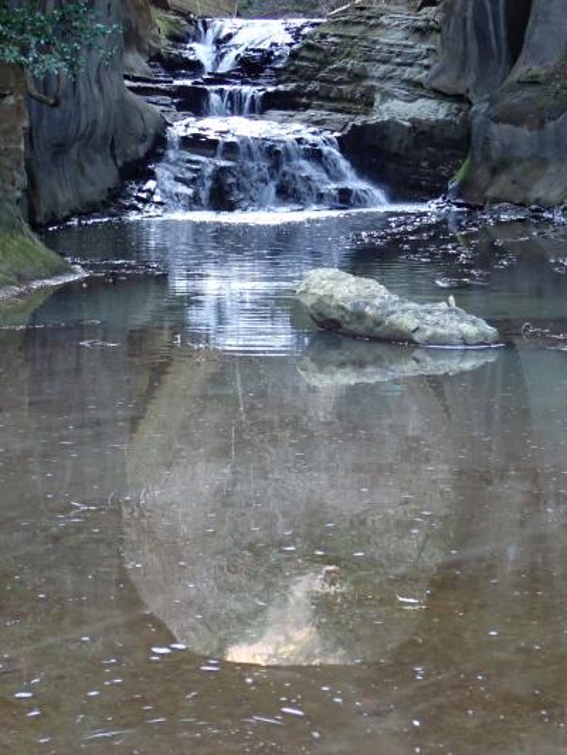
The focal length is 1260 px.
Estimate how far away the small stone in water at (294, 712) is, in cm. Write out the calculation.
Opposite edges: (281, 709), (303, 713)
Actual span ≈ 6.3 cm
Span in the image = √((303 − 281)² + (713 − 709)²) = 22 px
Distance = focal length × actual span / span in the image = 1260 × 6.3 / 22 = 360.8 cm
